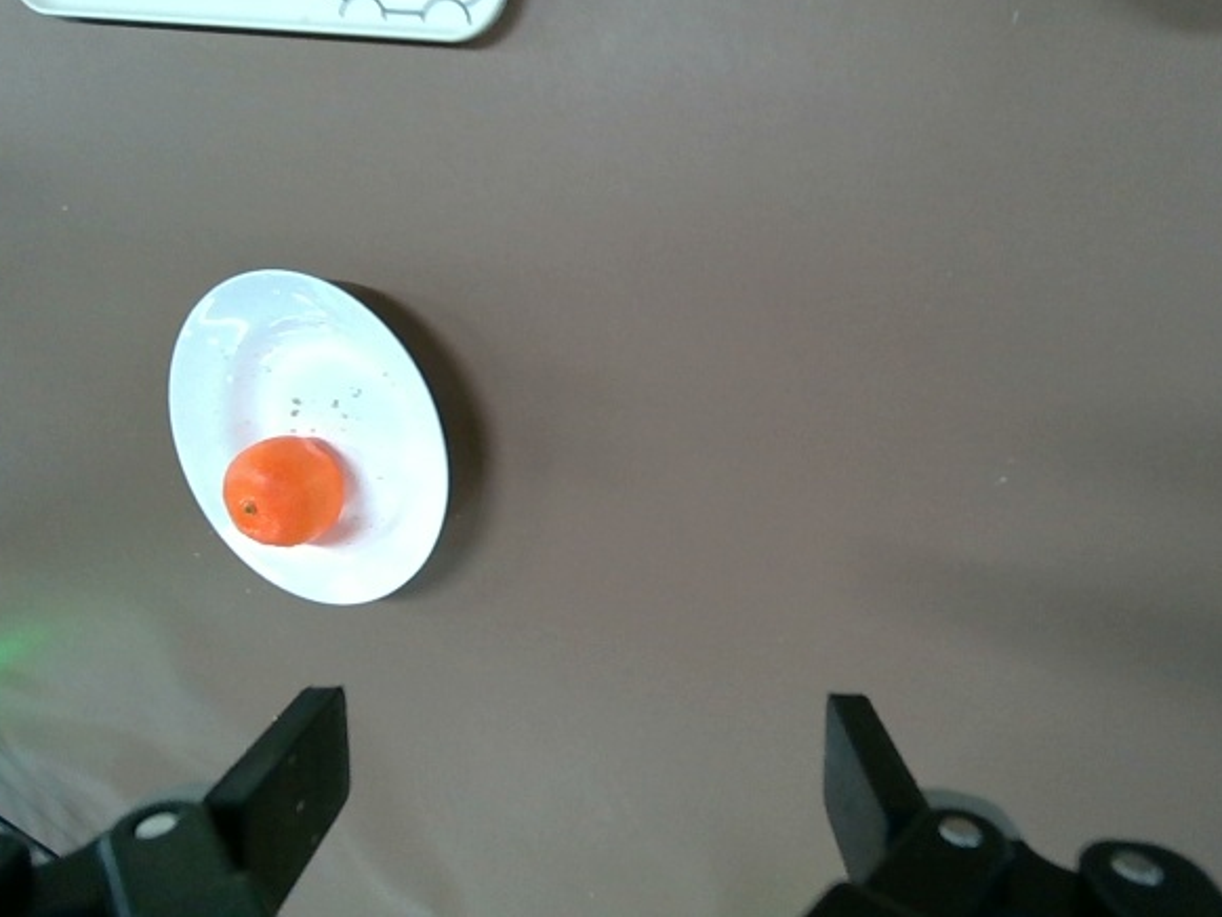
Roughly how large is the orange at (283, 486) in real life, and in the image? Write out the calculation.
Real size: about 7.0 cm
Opposite edges: (283, 436), (283, 545)
Size in the image = 545 - 436 = 109 px
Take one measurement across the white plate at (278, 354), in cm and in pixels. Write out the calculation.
Real size: about 22.0 cm
Opposite edges: (229, 279), (386, 594)
Size in the image = sqrt((386 - 229)^2 + (594 - 279)^2) = 352 px
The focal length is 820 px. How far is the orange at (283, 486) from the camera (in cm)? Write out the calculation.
Depth = focal length * real size / size in the image = 820 * 7.0 / 109 = 52.7 cm
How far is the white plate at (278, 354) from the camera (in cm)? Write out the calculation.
Depth = focal length * real size / size in the image = 820 * 22.0 / 352 = 51.2 cm
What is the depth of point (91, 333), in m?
0.608
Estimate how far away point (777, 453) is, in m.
0.444
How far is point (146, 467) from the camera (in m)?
0.624
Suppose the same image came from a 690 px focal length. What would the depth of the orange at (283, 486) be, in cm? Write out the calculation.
Depth = focal length * real size / size in the image = 690 * 7.0 / 109 = 44.3 cm
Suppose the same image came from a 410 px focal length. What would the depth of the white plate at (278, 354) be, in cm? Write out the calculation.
Depth = focal length * real size / size in the image = 410 * 22.0 / 352 = 25.6 cm
